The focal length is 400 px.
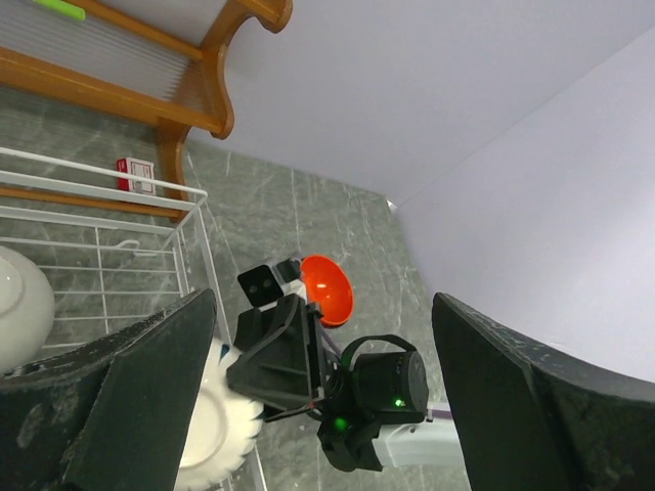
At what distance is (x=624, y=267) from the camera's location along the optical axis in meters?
0.733

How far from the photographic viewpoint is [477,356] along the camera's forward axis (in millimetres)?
112

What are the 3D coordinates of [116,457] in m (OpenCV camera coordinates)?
(-0.045, 0.045, 0.086)

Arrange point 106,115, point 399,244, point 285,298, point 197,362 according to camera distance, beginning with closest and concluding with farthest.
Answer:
point 197,362, point 285,298, point 106,115, point 399,244

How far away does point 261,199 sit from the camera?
71.7 cm

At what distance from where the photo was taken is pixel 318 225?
79.7cm

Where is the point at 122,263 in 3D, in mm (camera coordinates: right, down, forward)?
(-247, 18, 482)

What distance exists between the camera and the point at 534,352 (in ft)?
0.313

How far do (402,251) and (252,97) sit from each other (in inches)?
20.59

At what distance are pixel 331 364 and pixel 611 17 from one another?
2.510 feet

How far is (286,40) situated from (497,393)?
1.877ft

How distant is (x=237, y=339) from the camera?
1.160ft

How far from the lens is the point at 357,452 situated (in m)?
0.419

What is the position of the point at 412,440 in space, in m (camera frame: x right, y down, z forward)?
(0.087, 0.193, 0.399)

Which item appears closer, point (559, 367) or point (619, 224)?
point (559, 367)

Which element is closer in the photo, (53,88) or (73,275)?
(73,275)

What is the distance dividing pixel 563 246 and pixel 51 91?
910mm

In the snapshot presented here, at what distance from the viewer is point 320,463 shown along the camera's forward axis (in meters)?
0.528

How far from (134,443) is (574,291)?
0.877 m

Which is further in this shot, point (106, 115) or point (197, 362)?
point (106, 115)

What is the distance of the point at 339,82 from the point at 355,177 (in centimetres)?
30.2

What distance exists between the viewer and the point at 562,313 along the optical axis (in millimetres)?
798

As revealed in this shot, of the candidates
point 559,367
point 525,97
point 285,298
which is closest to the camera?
point 559,367
